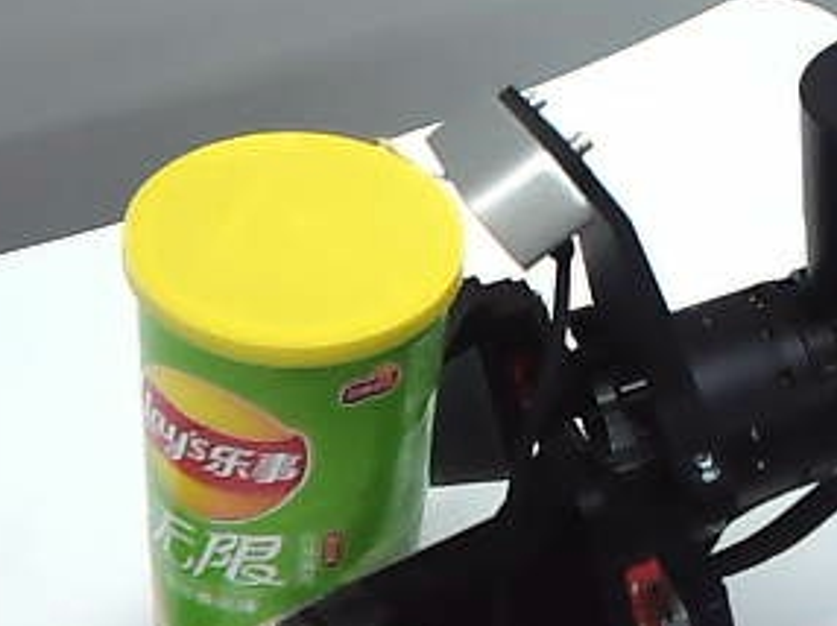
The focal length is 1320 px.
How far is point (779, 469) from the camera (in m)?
0.316
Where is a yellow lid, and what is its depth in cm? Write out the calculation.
Position in the image: (285, 250)
Edge pixels: (124, 248), (460, 248)
Size in pixels = 460 - 124 = 336 px
Actual size ≈ 6.9 cm
Depth = focal length × actual size / size in pixels = 1320 × 6.9 / 336 = 27.1 cm
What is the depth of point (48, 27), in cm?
87.0
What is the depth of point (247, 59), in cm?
98.7
